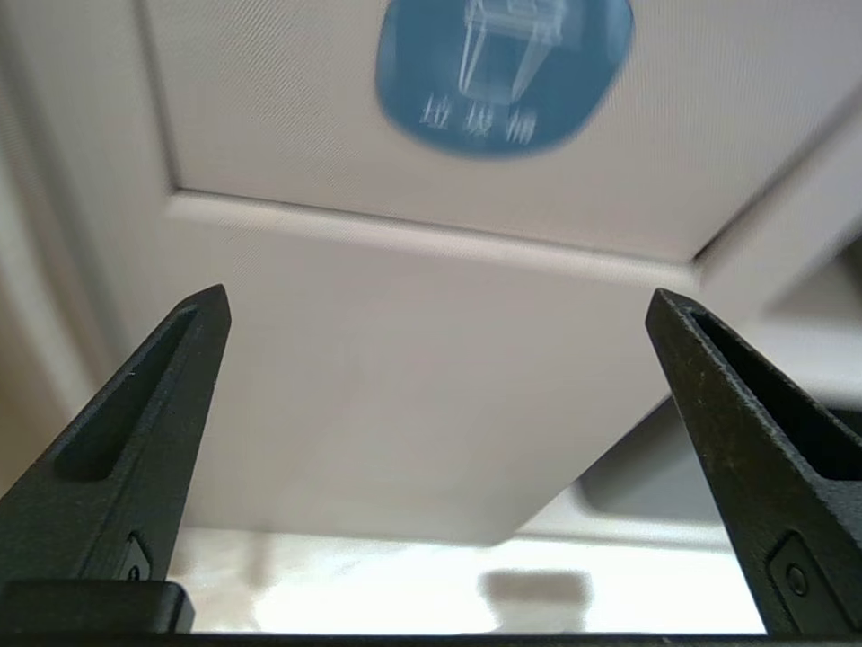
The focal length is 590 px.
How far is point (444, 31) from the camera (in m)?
0.228
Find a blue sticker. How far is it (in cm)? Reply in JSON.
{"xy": [496, 68], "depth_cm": 24.2}
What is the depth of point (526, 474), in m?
0.570
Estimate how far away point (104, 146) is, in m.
0.264
